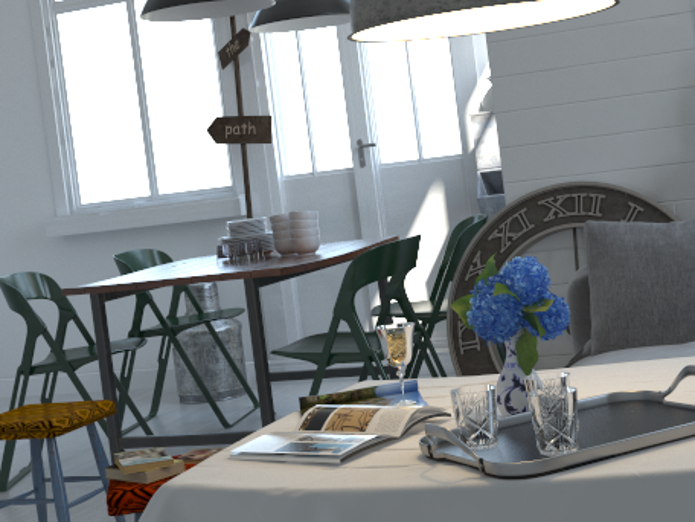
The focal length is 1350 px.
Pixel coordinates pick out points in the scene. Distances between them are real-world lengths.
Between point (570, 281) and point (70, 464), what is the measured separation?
2.96 meters

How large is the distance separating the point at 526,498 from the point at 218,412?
497 centimetres

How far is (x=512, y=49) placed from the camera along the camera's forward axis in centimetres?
560

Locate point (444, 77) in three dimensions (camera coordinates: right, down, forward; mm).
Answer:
(593, -1125, 8230)

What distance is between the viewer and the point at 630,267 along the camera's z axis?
4898 millimetres

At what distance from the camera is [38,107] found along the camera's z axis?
9264mm

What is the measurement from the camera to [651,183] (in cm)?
546

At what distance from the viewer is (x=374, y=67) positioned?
8.40 meters

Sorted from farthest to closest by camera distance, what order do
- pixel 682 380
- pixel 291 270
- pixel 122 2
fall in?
pixel 122 2 > pixel 291 270 > pixel 682 380

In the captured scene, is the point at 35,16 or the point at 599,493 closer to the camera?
the point at 599,493

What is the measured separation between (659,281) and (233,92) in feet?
14.5

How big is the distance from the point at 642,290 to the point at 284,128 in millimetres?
4200

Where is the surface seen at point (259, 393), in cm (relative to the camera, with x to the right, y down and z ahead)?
(-37, 56, 577)

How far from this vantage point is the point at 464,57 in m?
8.09

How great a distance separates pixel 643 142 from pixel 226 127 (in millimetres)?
3657

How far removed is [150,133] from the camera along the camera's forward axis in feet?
29.6

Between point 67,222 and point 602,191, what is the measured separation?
4639 millimetres

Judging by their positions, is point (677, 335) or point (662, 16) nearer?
point (677, 335)

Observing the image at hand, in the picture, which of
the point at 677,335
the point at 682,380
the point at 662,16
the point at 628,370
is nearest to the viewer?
the point at 682,380

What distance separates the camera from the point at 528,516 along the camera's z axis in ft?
7.99

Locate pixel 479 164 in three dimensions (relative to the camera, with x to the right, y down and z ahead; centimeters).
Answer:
(73, -54, 748)

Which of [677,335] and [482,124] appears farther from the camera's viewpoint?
[482,124]

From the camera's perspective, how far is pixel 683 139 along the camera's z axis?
5.39 m
